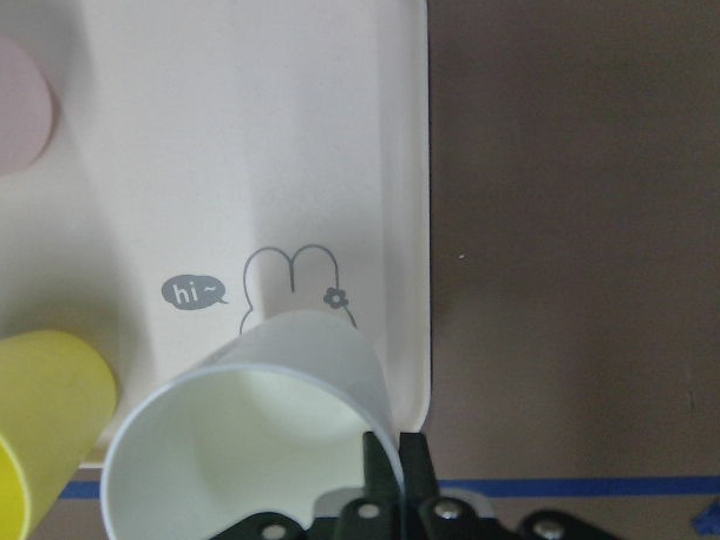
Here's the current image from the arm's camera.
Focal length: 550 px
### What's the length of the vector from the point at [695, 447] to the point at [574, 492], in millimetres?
From the point at [695, 447] to the point at [574, 492] it is 66 mm.

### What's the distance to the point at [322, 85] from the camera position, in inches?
The z-distance from the camera to the point at [322, 85] is 9.5 in.

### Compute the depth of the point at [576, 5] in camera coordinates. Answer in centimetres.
The camera sees the point at [576, 5] at a depth of 23.5 cm.

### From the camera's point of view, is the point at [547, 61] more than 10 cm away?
Yes.

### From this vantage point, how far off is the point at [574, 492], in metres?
The z-distance from the camera to the point at [574, 492] is 0.291 m.

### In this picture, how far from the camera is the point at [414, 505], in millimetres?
From the lens, the point at [414, 505] is about 123 mm away.

